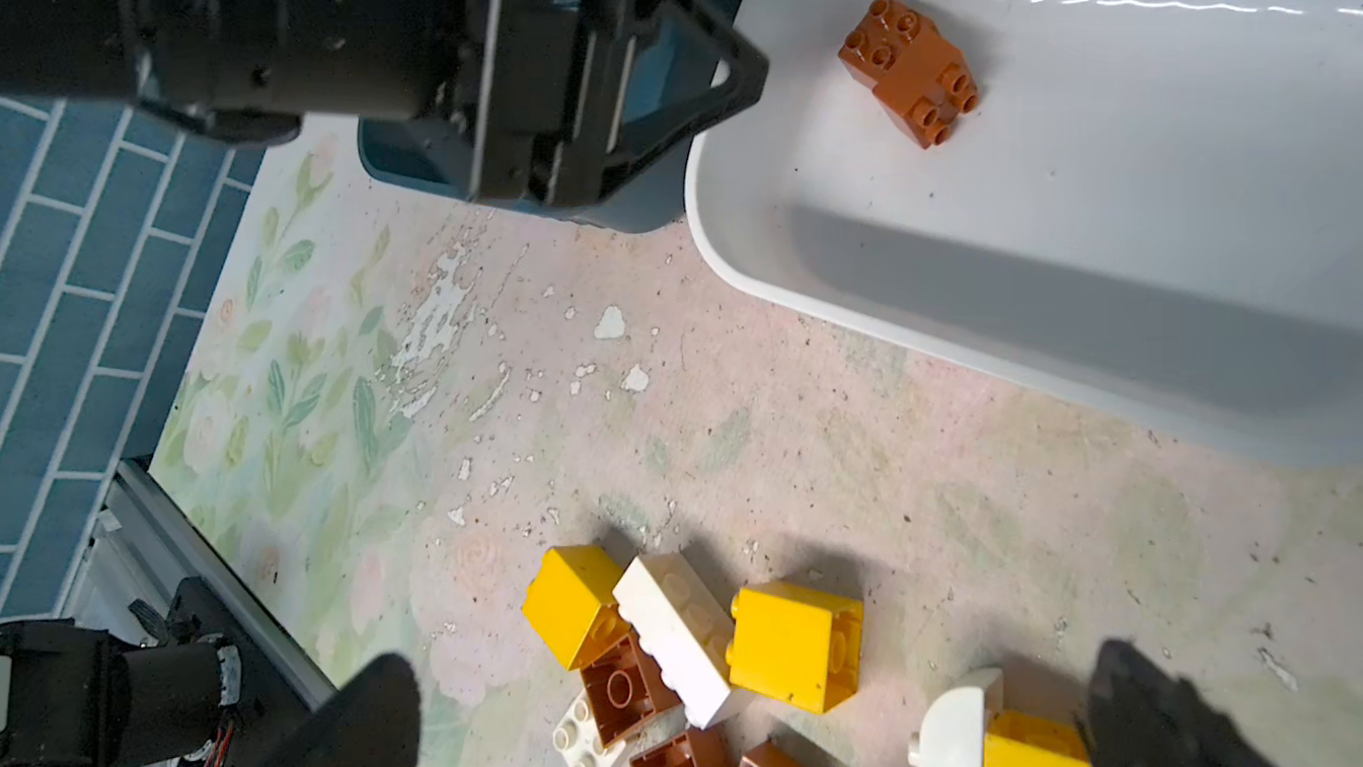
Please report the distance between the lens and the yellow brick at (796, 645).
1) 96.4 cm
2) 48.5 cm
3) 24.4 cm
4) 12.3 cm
3)
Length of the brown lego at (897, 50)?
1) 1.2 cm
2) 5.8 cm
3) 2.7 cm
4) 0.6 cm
2)
